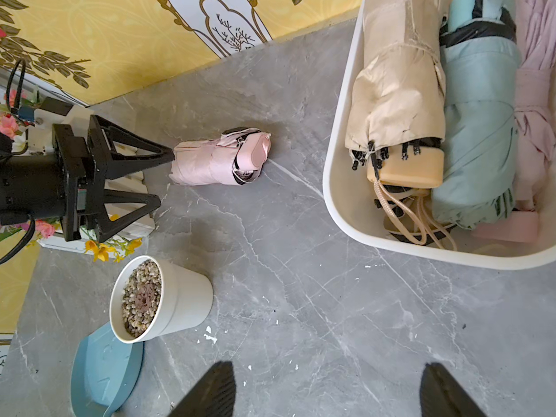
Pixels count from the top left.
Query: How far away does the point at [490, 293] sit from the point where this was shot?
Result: 0.250 m.
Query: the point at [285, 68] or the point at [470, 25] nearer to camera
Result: The point at [470, 25].
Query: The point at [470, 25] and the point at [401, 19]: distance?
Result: 0.052 m.
